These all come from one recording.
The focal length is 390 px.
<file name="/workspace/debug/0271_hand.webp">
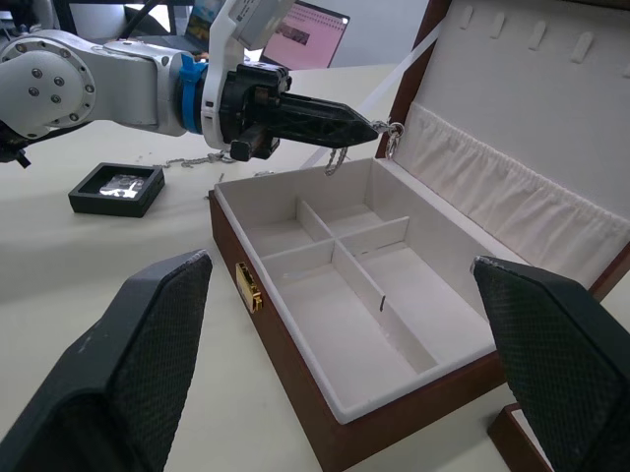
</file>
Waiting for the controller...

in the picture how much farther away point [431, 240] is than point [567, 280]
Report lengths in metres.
0.259 meters.
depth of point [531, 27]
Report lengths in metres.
0.263 meters.
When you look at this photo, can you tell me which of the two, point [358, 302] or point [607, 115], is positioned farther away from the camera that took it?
Point [358, 302].
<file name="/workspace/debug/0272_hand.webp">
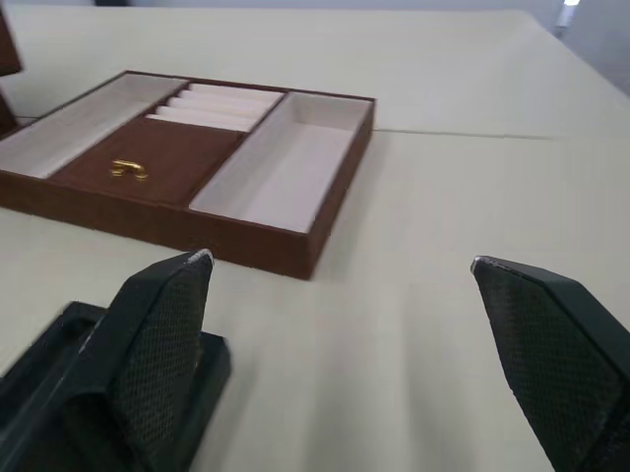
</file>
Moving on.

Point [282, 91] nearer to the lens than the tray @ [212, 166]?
No.
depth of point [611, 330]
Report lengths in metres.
0.063 meters.
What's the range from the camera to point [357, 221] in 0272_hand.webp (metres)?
0.237 meters.
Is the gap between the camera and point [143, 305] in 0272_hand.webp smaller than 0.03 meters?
No.
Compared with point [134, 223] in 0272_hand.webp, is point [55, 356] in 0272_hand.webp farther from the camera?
No.
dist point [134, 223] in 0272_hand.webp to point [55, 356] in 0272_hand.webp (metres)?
0.084 meters.
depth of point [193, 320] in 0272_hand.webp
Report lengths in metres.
0.087 meters.
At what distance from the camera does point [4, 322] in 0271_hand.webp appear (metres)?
0.269 meters.
